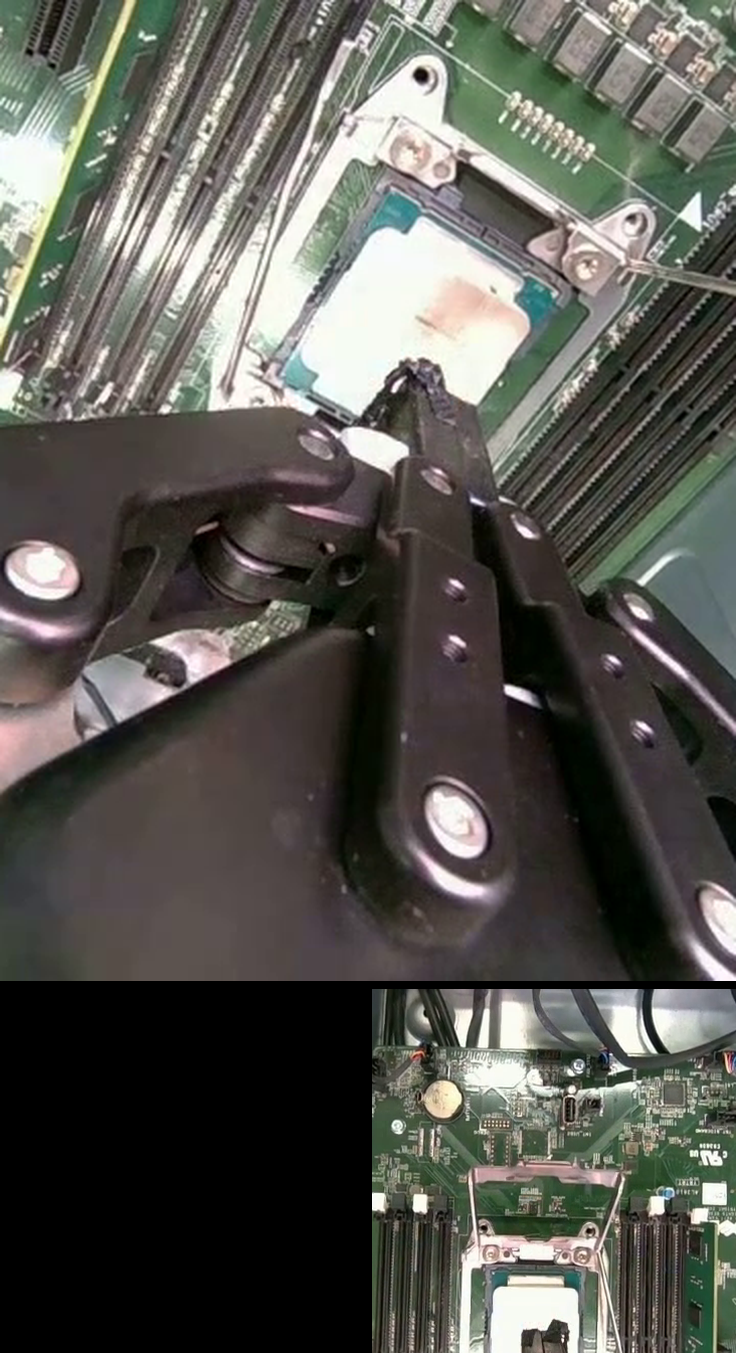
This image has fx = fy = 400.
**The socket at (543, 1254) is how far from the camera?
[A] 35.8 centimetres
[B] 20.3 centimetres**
[B]

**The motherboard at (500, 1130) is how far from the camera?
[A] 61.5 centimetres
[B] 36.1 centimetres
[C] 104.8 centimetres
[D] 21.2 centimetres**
[D]

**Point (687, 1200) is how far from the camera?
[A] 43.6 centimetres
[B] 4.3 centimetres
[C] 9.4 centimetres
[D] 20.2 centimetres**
[D]

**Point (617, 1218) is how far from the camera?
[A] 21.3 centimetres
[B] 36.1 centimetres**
[A]

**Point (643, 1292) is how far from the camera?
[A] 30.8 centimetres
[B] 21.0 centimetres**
[B]

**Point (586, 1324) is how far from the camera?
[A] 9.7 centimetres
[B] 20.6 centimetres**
[B]

